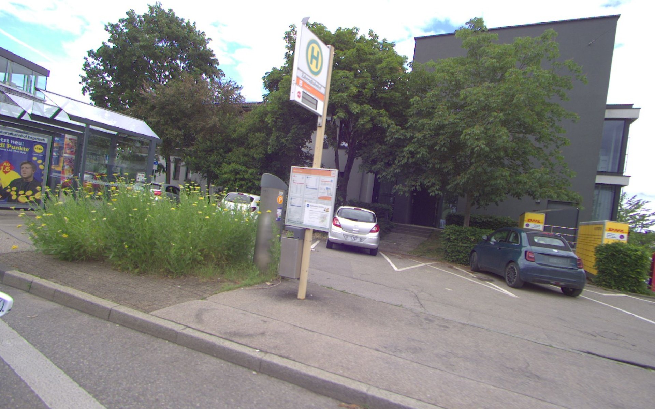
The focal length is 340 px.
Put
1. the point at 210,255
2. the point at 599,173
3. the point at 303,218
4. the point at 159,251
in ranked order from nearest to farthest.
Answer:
the point at 303,218 < the point at 159,251 < the point at 210,255 < the point at 599,173

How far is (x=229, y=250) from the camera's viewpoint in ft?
19.2

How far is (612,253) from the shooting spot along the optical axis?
1073 cm

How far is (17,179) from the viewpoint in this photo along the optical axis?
9006mm

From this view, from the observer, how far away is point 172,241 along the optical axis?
528 cm

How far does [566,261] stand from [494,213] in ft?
33.5

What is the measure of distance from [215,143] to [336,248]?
1113 centimetres

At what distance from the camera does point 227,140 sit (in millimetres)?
19316

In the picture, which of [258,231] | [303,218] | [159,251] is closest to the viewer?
[303,218]

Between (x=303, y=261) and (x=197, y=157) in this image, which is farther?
(x=197, y=157)

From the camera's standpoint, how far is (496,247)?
31.7ft

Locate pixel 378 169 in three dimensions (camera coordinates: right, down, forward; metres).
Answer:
(2.01, -1.75, 13.80)

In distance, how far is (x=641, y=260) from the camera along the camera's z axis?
10.4 meters

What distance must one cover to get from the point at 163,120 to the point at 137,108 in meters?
1.70

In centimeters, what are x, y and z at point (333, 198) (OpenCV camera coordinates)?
(6, -20, 461)

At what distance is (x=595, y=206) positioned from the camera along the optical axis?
1885 cm

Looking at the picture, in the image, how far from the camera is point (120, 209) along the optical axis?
17.0 feet

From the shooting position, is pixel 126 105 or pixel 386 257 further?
pixel 126 105

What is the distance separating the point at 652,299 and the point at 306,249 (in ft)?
37.3

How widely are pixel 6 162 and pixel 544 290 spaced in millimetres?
14470

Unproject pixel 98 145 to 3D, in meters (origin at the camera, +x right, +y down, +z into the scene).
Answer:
(-17.63, -5.04, 25.69)

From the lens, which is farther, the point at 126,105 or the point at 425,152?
the point at 126,105

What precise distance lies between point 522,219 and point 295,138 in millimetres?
10148
